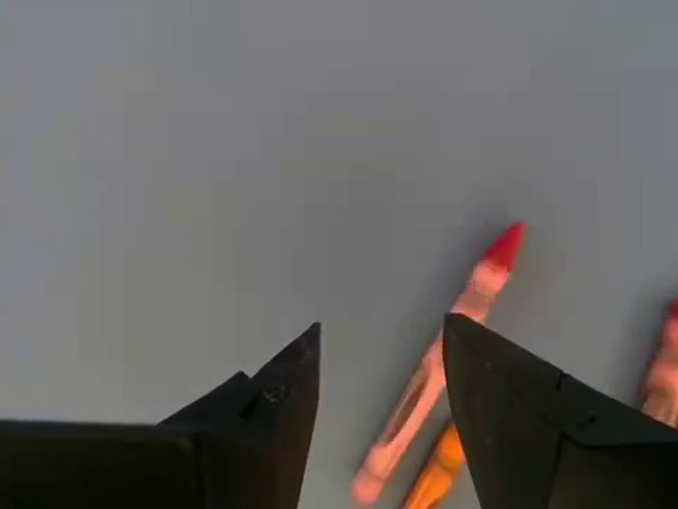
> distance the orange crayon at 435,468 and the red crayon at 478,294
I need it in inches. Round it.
Just about 2 in.
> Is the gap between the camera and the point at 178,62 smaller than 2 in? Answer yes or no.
No
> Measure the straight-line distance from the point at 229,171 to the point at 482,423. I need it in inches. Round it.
I get 4 in.
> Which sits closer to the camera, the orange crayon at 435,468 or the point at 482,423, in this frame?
Should be the point at 482,423.
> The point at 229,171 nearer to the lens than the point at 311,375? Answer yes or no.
No
